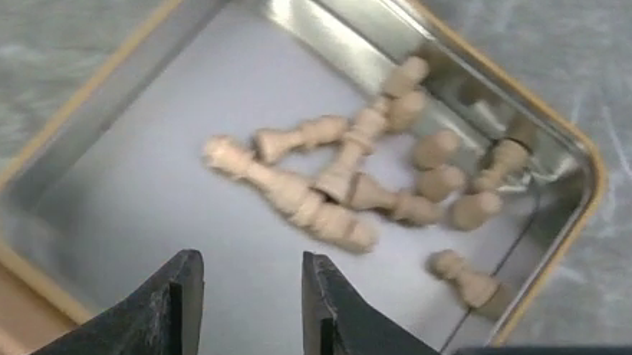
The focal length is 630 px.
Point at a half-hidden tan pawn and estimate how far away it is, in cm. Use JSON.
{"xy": [316, 131], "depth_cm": 28.3}
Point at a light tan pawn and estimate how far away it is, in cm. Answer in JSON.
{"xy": [444, 178], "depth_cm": 28.5}
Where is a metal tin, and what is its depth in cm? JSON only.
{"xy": [270, 45], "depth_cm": 30.2}
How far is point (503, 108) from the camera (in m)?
0.274
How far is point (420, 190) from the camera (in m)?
0.291
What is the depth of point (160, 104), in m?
0.290
